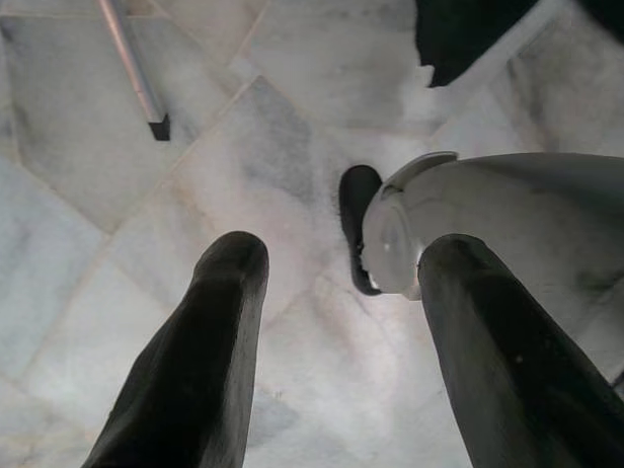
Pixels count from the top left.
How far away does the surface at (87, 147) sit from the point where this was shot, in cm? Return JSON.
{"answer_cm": 56.8}
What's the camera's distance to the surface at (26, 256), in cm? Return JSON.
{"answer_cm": 59.0}
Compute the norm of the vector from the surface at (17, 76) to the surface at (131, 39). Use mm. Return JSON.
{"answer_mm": 188}
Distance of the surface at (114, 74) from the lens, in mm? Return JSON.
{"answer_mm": 552}
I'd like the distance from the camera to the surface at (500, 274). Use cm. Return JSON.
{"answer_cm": 7.9}
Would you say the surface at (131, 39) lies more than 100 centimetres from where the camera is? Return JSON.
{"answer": false}
